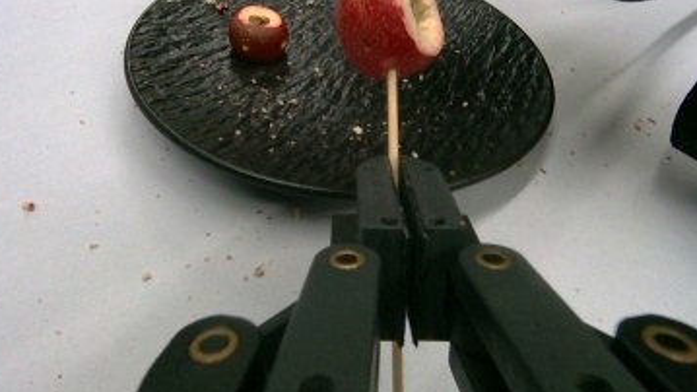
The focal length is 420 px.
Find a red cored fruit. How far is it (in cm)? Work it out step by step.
Position in the image: (259, 28)
Opposite edges: (230, 33), (288, 33)
Span in pixels = 288 − 230 = 58 px
Real span ≈ 2.9 cm
Depth = focal length × real span ÷ span in pixels = 420 × 2.9 ÷ 58 = 21.0 cm
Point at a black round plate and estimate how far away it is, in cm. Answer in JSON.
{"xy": [280, 121], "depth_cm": 18.3}
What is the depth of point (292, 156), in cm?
16.3
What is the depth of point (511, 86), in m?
0.21
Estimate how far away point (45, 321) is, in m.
0.13
